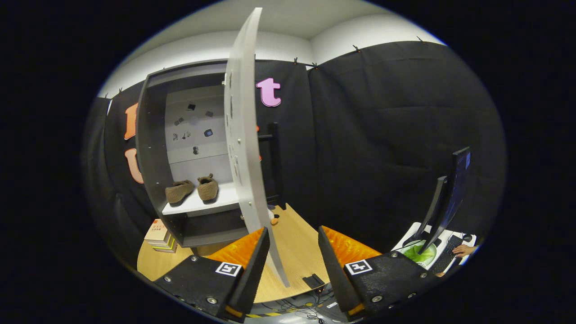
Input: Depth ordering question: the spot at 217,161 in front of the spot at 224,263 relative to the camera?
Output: no
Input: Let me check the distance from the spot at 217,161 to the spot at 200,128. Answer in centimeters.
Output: 21.8 centimetres
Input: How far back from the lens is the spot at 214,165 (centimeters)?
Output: 69.3 centimetres
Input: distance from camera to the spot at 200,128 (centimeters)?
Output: 62.8 centimetres
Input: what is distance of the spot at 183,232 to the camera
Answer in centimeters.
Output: 53.7 centimetres
